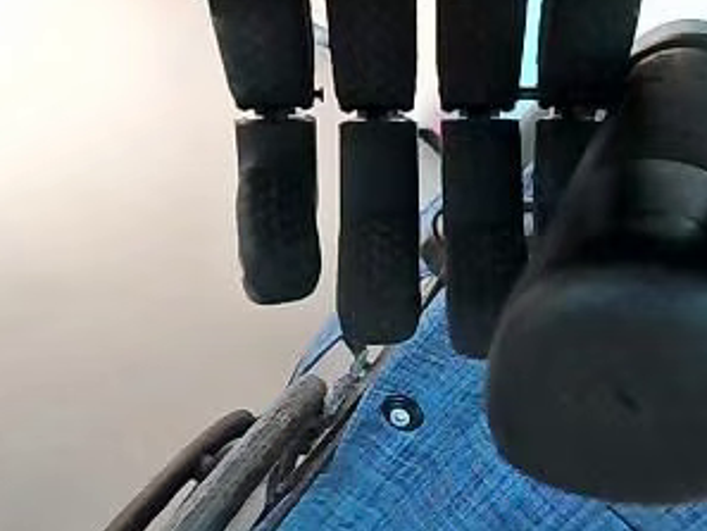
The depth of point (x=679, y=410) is 2.3 inches.
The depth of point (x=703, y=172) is 2.6 inches.
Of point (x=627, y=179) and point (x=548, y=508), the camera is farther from point (x=548, y=508).
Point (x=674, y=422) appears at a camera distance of 2.4 inches.
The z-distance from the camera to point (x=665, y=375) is 2.3 inches.
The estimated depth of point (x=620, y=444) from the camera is 2.5 inches.
